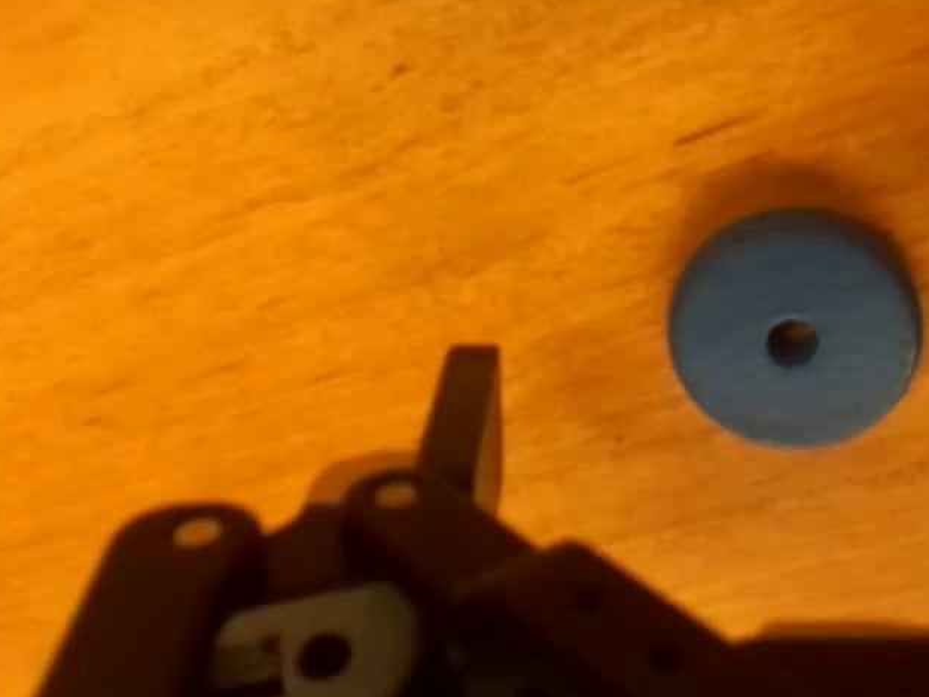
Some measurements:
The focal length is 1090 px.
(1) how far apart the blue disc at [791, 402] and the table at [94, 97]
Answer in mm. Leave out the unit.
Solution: 121
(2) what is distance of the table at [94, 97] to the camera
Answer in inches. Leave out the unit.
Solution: 7.0
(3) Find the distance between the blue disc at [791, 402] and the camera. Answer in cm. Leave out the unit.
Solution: 16.7
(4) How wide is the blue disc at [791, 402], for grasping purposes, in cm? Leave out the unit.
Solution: 3.7
